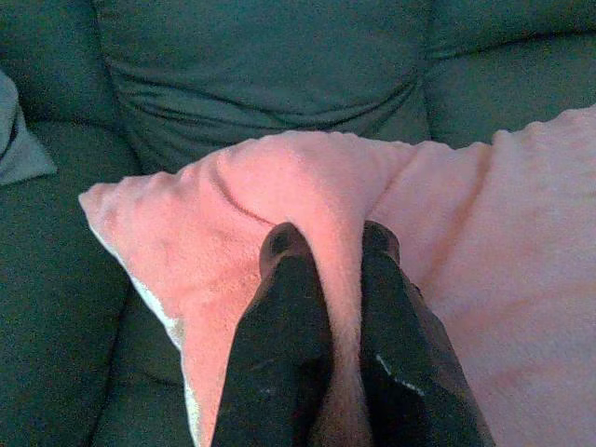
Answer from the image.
Judge whether the spot at pixel (23,182) lies more than 100 cm away from the camera. (Y/N)
Answer:
N
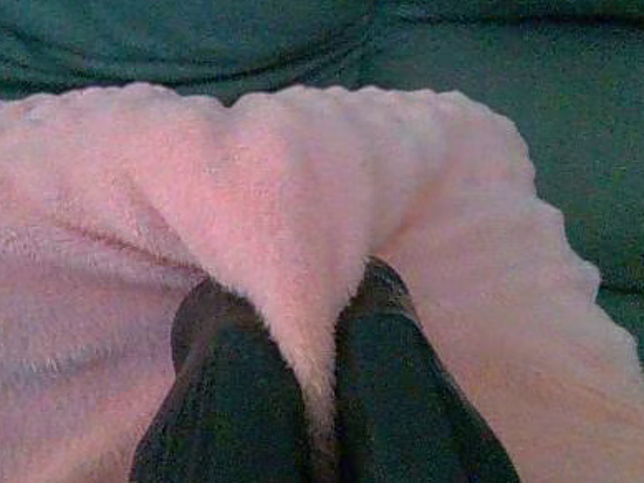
Judge whether the spot at pixel (350,30) lies more than 30 cm away from the camera. (Y/N)
Answer:
Y
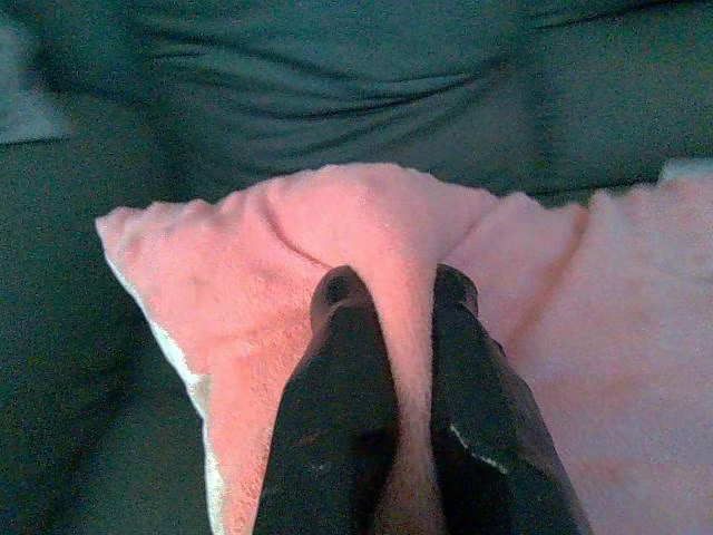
Judge whether the spot at pixel (233,237) lies more than 6 cm away from the camera. (Y/N)
Answer:
Y
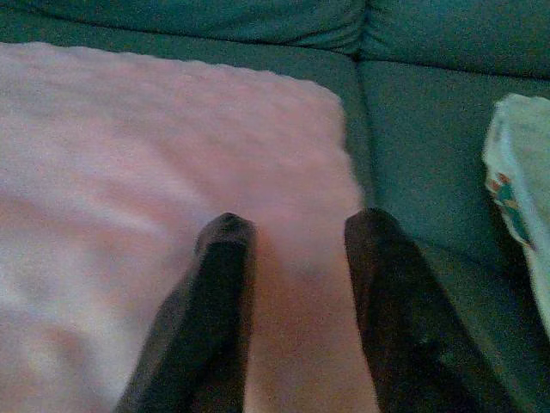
Judge whether the spot at pixel (37,335) lies more than 3 cm away from the camera. (Y/N)
Answer:
Y
